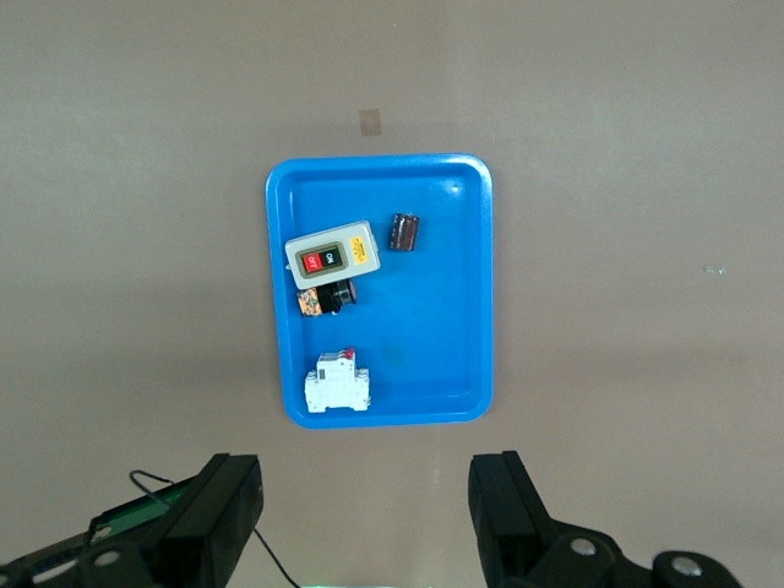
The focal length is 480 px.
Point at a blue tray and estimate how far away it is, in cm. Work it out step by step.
Pixel: (418, 327)
Endpoints: (377, 157), (390, 425)
Span in the image = √((390 - 377)² + (425 - 157)²) = 268 px
Actual span ≈ 33.1 cm
Depth = focal length × actual span / span in the image = 480 × 33.1 / 268 = 59.3 cm
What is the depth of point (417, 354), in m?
0.622
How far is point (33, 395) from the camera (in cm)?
61.9
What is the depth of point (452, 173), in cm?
57.1
